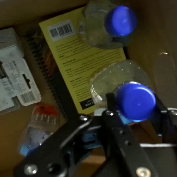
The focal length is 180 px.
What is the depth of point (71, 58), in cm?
36.6
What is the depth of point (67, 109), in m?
0.41
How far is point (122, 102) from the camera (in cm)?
14.6
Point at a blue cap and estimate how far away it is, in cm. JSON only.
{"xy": [135, 102], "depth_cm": 14.7}
